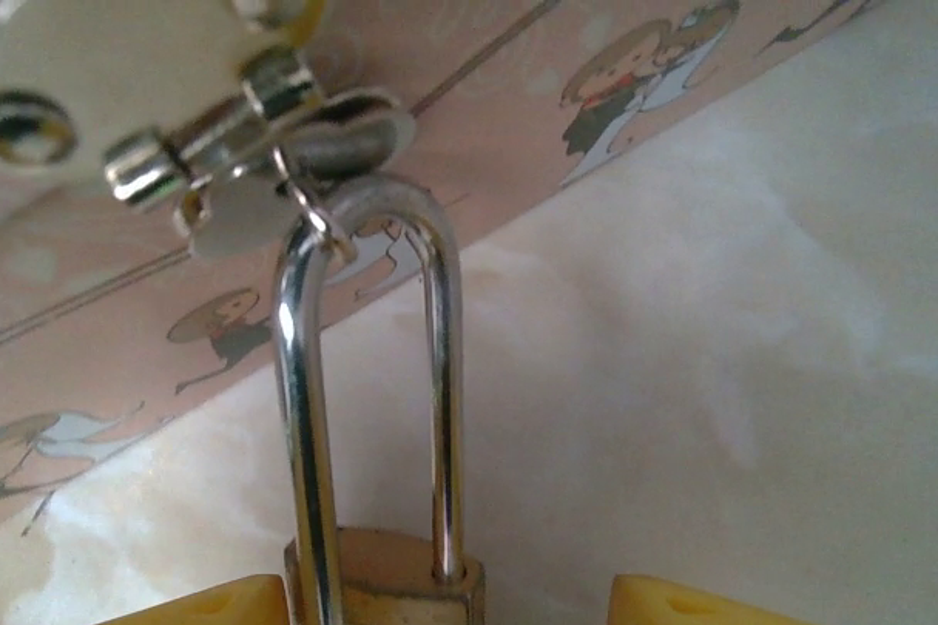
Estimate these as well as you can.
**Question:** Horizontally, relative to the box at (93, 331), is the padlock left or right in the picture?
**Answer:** Right

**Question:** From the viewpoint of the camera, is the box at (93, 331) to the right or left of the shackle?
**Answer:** Left

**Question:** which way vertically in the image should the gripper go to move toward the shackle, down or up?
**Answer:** Up

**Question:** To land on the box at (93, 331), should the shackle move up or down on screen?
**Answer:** Down

